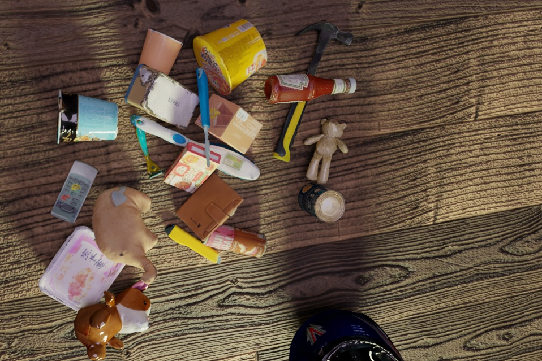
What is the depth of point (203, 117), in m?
1.07
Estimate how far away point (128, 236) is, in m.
1.07
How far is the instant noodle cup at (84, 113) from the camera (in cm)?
107.9
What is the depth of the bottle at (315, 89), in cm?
114.3
